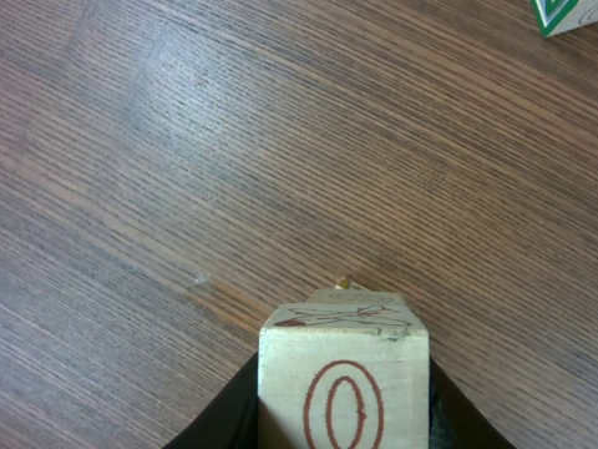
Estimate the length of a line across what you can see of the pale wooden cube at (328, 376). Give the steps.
Real span ~ 3.1 cm
Edges: (258, 376), (427, 376)
Span in pixels = 427 - 258 = 169 px
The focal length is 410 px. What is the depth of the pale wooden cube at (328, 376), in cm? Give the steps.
Depth = focal length * real span / span in pixels = 410 * 3.1 / 169 = 7.5 cm
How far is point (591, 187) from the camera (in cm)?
16.4
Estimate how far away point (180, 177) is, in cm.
17.6
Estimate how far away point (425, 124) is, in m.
0.169
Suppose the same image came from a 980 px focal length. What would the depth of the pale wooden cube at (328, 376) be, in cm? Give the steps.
Depth = focal length * real span / span in pixels = 980 * 3.1 / 169 = 18.0 cm
